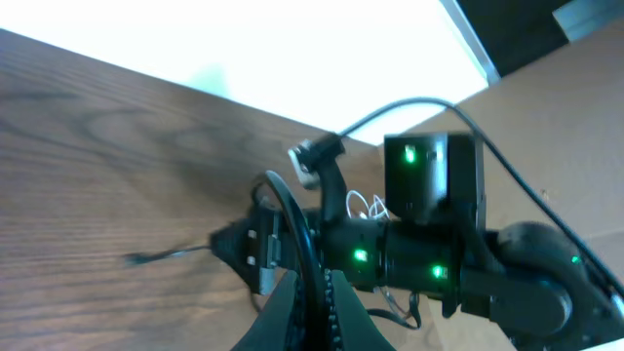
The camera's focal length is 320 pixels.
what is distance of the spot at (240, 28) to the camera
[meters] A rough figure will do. 0.44 meters.
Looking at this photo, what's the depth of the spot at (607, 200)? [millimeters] 648 millimeters.
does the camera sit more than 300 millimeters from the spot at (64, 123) Yes.
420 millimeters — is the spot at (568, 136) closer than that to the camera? No.
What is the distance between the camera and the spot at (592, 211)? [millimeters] 664 millimeters.
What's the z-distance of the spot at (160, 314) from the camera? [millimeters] 362 millimeters.
